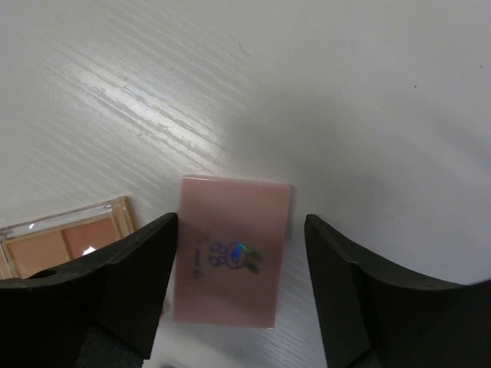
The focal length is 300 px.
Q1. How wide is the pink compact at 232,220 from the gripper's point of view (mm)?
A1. Roughly 50 millimetres.

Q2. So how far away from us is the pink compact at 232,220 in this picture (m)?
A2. Roughly 0.144 metres.

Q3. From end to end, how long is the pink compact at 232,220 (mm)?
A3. Roughly 73 millimetres.

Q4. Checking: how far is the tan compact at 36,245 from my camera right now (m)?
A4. Roughly 0.144 metres.

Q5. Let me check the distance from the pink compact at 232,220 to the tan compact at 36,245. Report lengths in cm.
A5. Roughly 9.6 centimetres.

